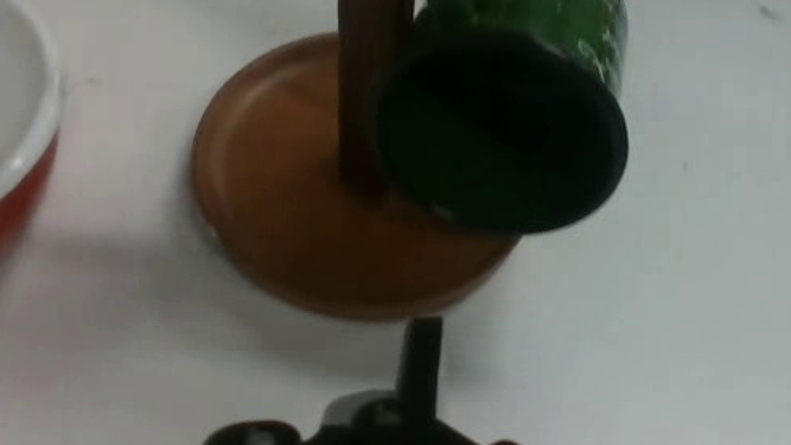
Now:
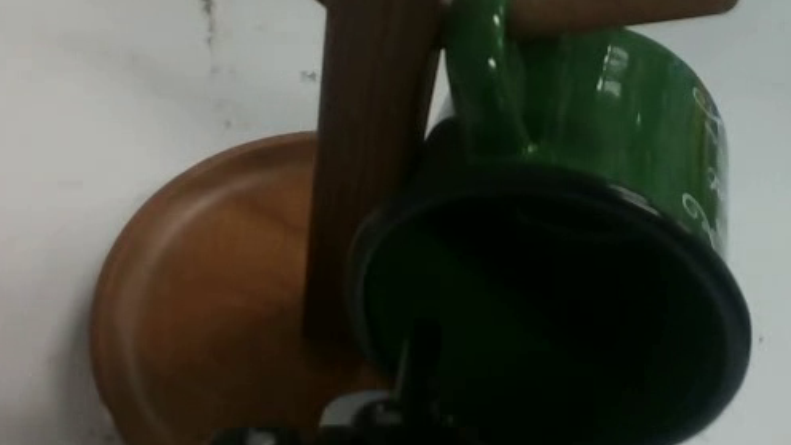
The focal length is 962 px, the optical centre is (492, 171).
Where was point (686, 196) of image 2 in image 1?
[581, 43]
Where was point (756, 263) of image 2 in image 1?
[686, 113]
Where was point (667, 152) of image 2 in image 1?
[570, 15]
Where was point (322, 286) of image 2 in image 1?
[352, 136]
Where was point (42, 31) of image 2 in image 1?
out of view
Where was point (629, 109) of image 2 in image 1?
out of view
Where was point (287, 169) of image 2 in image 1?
[320, 62]
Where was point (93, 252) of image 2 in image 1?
[183, 131]
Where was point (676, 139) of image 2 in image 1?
[578, 7]
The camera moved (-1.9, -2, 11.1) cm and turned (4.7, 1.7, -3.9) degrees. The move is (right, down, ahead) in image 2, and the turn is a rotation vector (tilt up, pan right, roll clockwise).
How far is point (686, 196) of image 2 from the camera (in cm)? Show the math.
Match in image 1: (581, 43)
Lens distortion: small
Corrected for the turn = (581, 43) rotated by (-4.7, -1.7, 3.9) degrees = (557, 128)
Disparity in x = 557 - 686 = -129 px
Pixels from centre = 557 - 492 = 65 px
Depth = (focal length · move right - pixels from centre · move ahead) / disparity = (962 · (-1.9) - 65 · 11.1) / (-129) = (-1827.8 - 721.5) / (-129) = -2549.3 / (-129) = 19.8 cm
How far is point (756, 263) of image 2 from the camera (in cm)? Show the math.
Match in image 1: (686, 113)
Lens distortion: small
Corrected for the turn = (686, 113) rotated by (-4.7, -1.7, 3.9) degrees = (657, 204)
Disparity in x = 657 - 756 = -99 px
Pixels from centre = 657 - 492 = 165 px
Depth = (focal length · move right - pixels from centre · move ahead) / disparity = (962 · (-1.9) - 165 · 11.1) / (-99) = (-1827.8 - 1831.5) / (-99) = -3659.3 / (-99) = 37.0 cm
